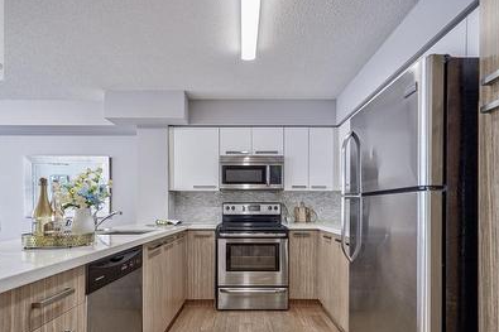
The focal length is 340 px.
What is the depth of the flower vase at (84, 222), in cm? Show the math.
Edge pixels: (83, 207), (83, 234)
Actual span ≈ 14.4 cm
Span in pixels = 234 − 207 = 27 px
Depth = focal length × actual span ÷ span in pixels = 340 × 14.4 ÷ 27 = 181.3 cm
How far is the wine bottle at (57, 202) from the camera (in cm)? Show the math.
Edge pixels: (54, 179), (60, 230)
Actual span ≈ 27.9 cm
Span in pixels = √((60 − 54)² + (230 − 179)²) = 51 px
Depth = focal length × actual span ÷ span in pixels = 340 × 27.9 ÷ 51 = 186.0 cm
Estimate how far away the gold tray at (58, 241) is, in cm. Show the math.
Edge pixels: (21, 241), (95, 239)
Actual span ≈ 34.9 cm
Span in pixels = √((95 − 21)² + (241 − 239)²) = 74 px
Depth = focal length × actual span ÷ span in pixels = 340 × 34.9 ÷ 74 = 160.4 cm
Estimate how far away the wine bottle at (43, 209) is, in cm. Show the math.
Edge pixels: (43, 177), (43, 234)
Actual span ≈ 28.0 cm
Span in pixels = 234 − 177 = 57 px
Depth = focal length × actual span ÷ span in pixels = 340 × 28.0 ÷ 57 = 167.0 cm
